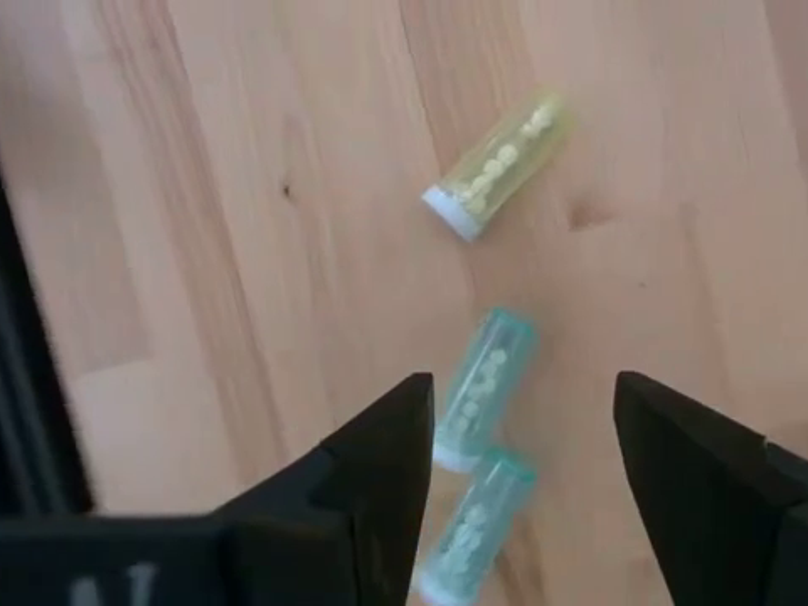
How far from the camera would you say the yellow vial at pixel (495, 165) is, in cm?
That's 22.4 centimetres.
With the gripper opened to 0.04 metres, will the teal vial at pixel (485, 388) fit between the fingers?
Yes
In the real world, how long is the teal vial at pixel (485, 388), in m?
Approximately 0.072 metres.
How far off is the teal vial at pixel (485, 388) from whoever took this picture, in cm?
The camera is 23.0 centimetres from the teal vial at pixel (485, 388).
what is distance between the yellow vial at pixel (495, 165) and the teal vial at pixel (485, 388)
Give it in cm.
Somewhere around 9.2 centimetres.
